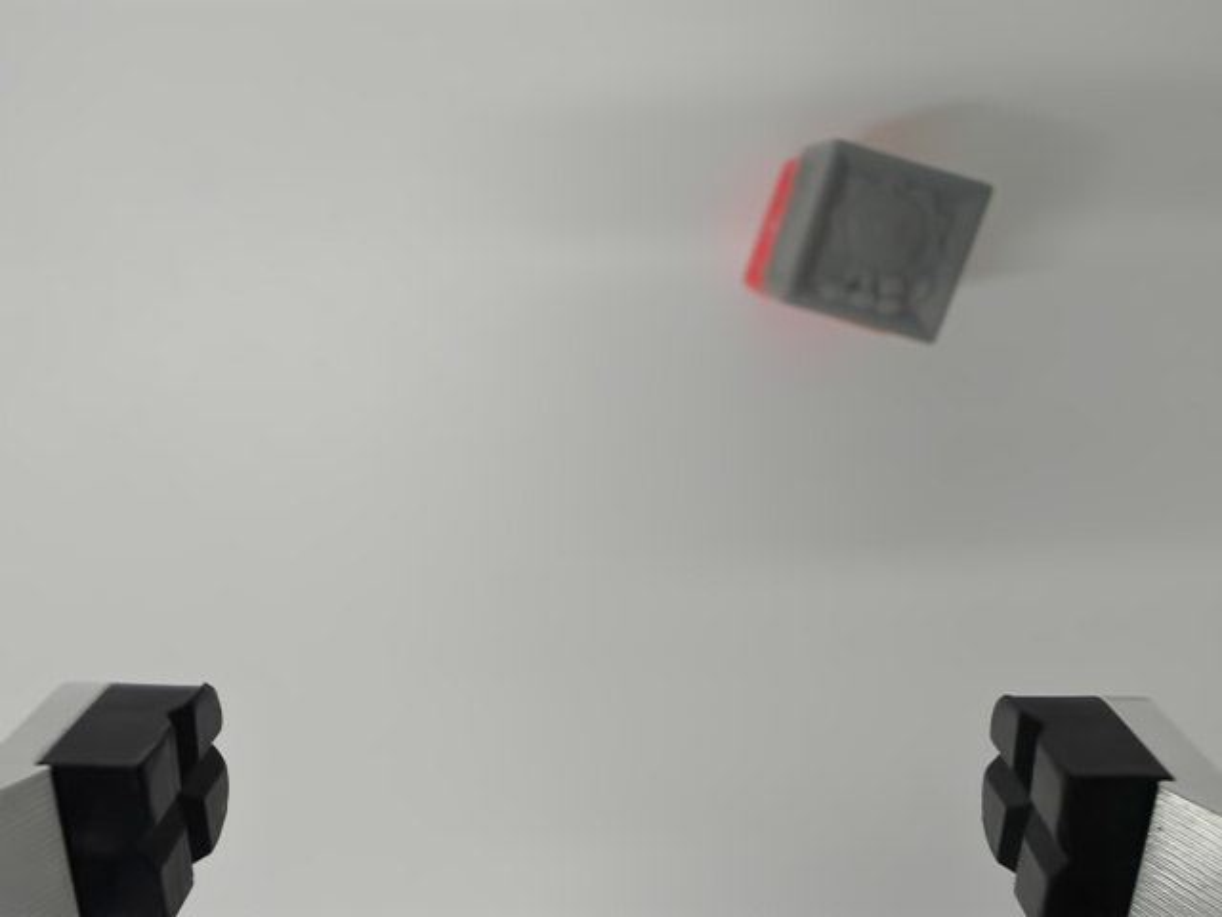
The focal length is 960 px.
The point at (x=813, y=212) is 4.2 in above the tabletop.
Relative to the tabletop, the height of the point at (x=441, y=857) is 0.0 in.
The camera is 17.1 in above the tabletop.
